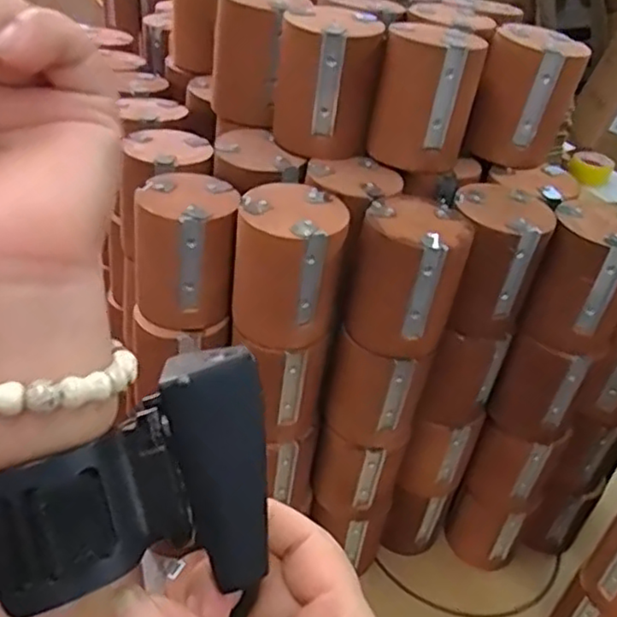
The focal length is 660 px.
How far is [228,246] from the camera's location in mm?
492

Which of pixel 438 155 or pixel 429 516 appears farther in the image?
pixel 429 516

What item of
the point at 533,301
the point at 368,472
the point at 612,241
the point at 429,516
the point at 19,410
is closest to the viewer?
the point at 19,410

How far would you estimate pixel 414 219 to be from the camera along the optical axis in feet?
1.562

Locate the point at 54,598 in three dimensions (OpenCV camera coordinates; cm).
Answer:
(-6.2, 7.0, 15.9)

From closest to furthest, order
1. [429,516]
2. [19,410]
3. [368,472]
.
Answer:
[19,410] < [368,472] < [429,516]

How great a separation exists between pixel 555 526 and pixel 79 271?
678 millimetres

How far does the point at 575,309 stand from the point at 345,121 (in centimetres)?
23.4

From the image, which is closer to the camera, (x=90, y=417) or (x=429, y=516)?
(x=90, y=417)

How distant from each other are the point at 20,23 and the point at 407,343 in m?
0.371

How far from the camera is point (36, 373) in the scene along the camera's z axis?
159mm

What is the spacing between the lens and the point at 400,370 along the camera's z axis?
515 millimetres

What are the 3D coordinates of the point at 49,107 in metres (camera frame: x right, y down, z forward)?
(-0.073, -0.057, 0.186)

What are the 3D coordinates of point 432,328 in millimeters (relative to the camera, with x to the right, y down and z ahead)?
(93, 15, 492)

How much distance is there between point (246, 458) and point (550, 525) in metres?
0.607

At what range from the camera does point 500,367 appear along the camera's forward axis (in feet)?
1.897

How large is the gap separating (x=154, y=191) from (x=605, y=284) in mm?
349

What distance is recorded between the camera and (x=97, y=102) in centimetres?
19.1

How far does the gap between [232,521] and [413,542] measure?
558 millimetres

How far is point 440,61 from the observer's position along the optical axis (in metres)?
0.486

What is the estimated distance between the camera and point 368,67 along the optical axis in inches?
19.93

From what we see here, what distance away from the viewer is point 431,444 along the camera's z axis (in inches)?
23.93
